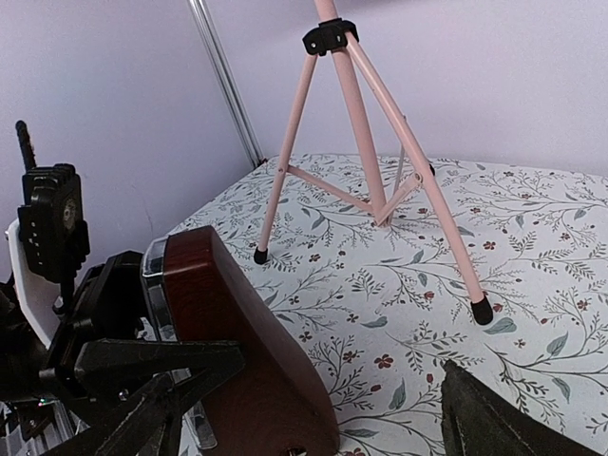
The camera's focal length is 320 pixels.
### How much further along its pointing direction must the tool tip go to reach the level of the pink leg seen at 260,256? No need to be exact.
34 cm

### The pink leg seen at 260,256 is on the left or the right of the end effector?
Left

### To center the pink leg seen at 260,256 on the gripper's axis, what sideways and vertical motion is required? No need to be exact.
Left by 6 cm, down by 15 cm

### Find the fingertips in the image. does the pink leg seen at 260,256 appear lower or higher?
Higher

